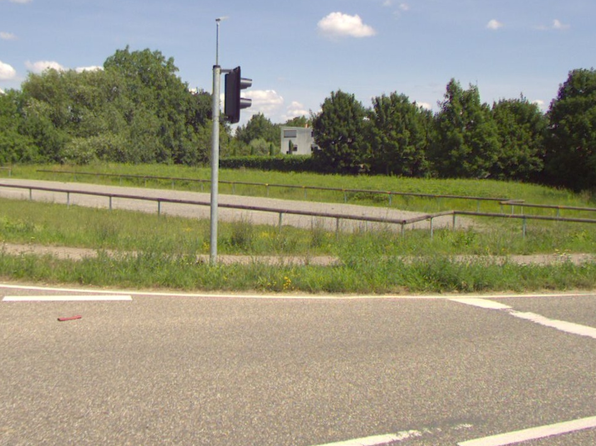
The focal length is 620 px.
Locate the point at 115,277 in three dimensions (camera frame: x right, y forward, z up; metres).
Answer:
(-2.42, 8.10, -0.72)

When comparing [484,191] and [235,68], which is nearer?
[235,68]

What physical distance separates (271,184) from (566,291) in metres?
39.6

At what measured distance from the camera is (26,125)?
70.2 meters

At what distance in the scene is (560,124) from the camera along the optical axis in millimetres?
62468

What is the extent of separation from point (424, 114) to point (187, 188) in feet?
117

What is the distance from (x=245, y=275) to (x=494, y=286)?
3515 mm

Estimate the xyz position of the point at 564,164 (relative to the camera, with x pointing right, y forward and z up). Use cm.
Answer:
(2301, 6030, 512)

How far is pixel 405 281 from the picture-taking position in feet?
30.0

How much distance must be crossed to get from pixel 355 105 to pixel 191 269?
7218 centimetres

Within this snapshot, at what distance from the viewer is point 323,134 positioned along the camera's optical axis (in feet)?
257

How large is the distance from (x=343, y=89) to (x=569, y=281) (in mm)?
72298

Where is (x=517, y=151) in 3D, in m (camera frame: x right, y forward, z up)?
(21.03, 66.00, 6.97)

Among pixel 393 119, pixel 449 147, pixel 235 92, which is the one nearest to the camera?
pixel 235 92

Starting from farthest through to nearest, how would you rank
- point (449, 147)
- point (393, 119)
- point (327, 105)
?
point (327, 105) > point (393, 119) > point (449, 147)

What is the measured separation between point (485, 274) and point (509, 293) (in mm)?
452

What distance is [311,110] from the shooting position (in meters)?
79.7

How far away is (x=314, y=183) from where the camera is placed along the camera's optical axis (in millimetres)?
49086

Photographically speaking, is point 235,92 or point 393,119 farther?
point 393,119

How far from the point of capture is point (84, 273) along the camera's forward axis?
26.4 ft

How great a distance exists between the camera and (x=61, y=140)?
72.6 metres

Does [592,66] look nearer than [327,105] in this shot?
Yes

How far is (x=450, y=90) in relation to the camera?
65.9 meters
